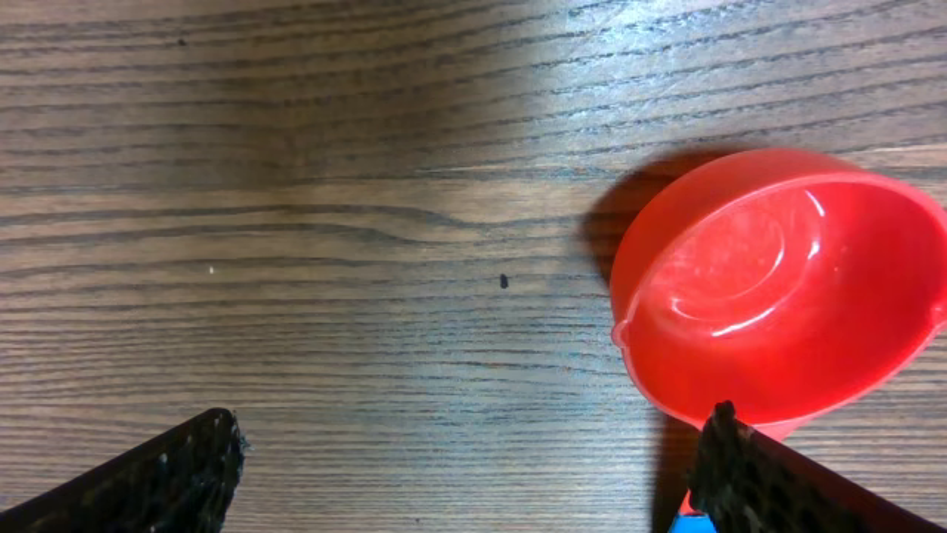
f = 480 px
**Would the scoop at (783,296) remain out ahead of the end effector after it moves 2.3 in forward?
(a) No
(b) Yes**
(a)

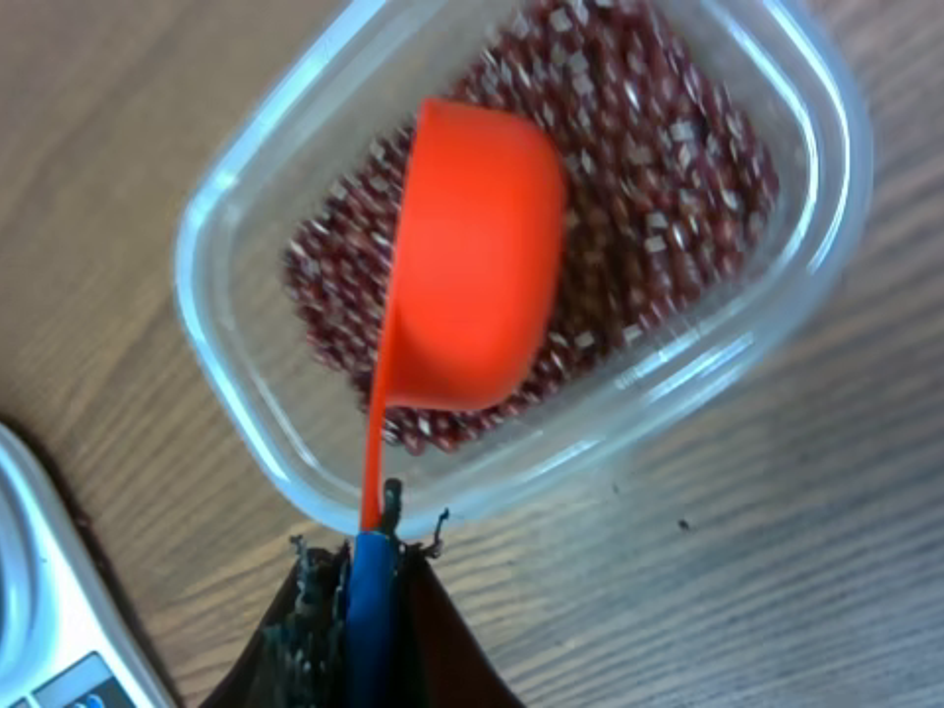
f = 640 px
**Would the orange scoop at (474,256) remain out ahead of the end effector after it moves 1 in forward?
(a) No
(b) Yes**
(b)

